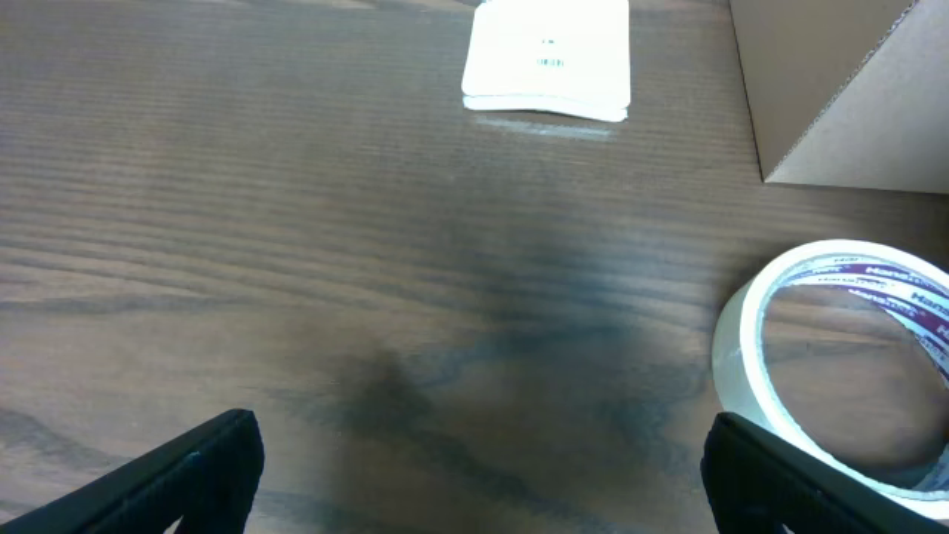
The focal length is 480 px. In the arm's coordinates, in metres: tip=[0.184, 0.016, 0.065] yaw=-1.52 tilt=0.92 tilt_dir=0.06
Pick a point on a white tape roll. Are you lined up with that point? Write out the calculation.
White tape roll: at (887, 276)
Going straight down, the gripper lands at: (480, 468)
Error right in the image: about 0.147 m
Error up in the image: about 0.063 m
Image right, in the arm's axes = (cos(yaw), sin(yaw)) = (cos(-1.52), sin(-1.52)) = (0.051, -0.999)
Image up, in the arm's axes = (-sin(yaw), cos(yaw)) = (0.999, 0.051)
Move = error right * image right + error up * image up = 0.147 * (0.051, -0.999) + 0.063 * (0.999, 0.051) = (0.070, -0.144) m
Goal = tip + move = (0.184, 0.016) + (0.070, -0.144) = (0.254, -0.128) m
Distance to move = sqrt(0.070^2 + (-0.144)^2) = 0.160 m
Lined up (within 0.02 m)? 0.160 >= 0.02, so no
